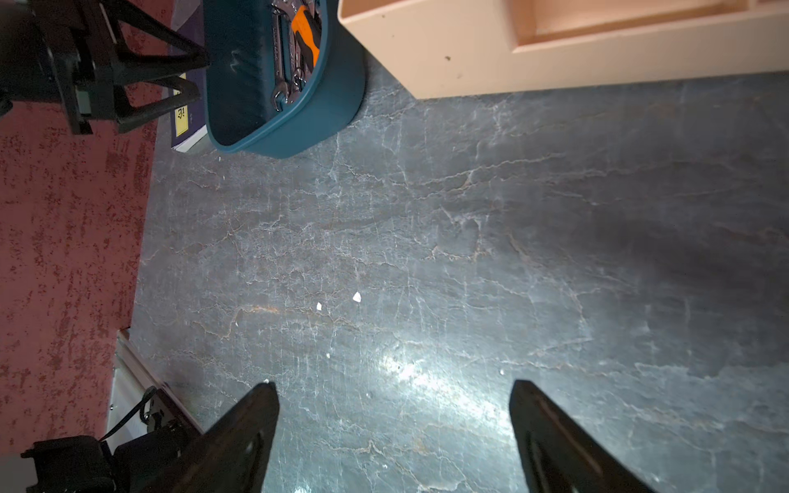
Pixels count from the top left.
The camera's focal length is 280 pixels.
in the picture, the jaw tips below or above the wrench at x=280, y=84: below
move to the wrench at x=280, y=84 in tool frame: left by 130 millimeters, then up by 98 millimeters, then forward by 301 millimeters
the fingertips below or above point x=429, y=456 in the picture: above
